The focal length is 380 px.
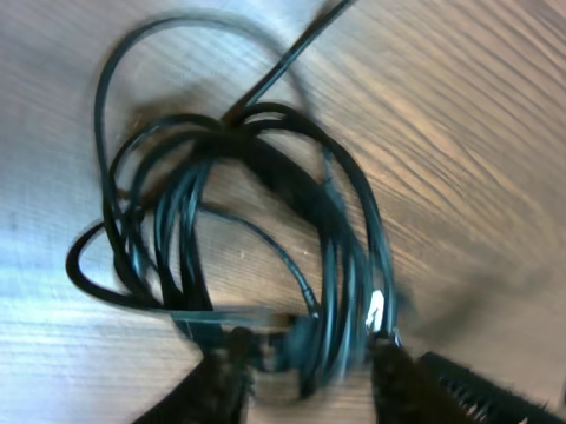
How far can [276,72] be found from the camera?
20.3 cm

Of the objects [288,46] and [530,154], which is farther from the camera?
[530,154]

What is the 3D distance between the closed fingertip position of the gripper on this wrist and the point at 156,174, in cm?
14.4

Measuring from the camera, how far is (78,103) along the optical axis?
18.4cm

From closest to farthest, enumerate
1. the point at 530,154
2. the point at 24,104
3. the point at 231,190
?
the point at 24,104 → the point at 231,190 → the point at 530,154

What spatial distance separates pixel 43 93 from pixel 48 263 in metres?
0.087

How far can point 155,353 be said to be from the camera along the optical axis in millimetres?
253

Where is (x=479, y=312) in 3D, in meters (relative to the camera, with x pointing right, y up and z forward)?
(0.185, -0.095, 0.346)

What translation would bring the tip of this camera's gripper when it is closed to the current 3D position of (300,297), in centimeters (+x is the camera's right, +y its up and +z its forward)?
(0.5, -2.6, 17.6)

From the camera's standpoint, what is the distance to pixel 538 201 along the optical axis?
31.0 centimetres

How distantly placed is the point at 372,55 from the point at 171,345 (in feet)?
0.715

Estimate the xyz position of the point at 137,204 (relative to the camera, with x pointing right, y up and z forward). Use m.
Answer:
(-0.077, 0.004, 0.210)

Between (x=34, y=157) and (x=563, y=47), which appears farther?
(x=563, y=47)

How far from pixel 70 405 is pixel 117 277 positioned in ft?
0.317

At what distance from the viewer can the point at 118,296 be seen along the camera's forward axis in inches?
9.01

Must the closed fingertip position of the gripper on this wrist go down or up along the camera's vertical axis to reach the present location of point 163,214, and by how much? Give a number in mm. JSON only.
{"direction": "up", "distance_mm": 32}

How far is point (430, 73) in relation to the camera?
0.755 ft

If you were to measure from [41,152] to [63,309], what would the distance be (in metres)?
0.089

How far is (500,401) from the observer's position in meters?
0.191

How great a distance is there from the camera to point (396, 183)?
25.6cm

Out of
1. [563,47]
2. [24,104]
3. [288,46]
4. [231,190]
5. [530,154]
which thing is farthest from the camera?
[530,154]

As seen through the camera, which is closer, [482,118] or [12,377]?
[12,377]

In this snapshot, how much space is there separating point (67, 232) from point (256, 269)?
107 millimetres

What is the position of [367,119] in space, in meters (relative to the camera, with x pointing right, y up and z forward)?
(0.052, 0.056, 0.230)

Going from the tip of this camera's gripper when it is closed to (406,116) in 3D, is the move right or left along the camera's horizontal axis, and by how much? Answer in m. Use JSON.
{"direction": "right", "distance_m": 0.071}

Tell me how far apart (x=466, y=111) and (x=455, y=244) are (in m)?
0.107

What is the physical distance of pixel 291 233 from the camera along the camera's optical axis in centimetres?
24.7
